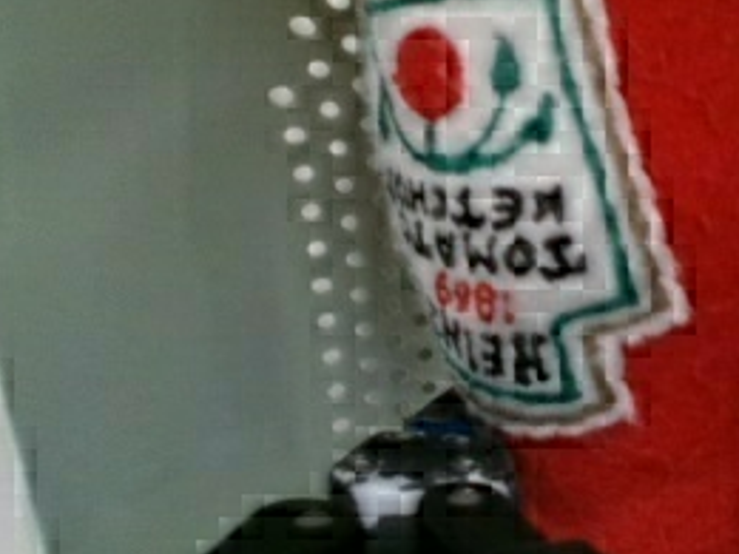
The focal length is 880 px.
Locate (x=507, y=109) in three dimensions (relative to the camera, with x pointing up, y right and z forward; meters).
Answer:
(0.022, 0.018, 0.111)

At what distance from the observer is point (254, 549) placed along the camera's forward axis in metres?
0.101

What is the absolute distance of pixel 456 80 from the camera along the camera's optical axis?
4.38 inches

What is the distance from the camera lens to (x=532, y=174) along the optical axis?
0.114m

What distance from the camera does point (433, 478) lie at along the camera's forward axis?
0.396 feet

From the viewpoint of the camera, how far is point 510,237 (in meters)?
0.119

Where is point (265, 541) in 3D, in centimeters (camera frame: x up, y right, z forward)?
(-3.0, -1.2, 10.3)

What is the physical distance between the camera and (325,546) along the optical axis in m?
0.101

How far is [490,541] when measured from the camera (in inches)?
3.93

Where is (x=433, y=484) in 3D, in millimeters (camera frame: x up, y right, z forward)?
(-28, 9, 118)

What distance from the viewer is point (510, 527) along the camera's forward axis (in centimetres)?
10.4

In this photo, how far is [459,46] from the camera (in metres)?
0.109
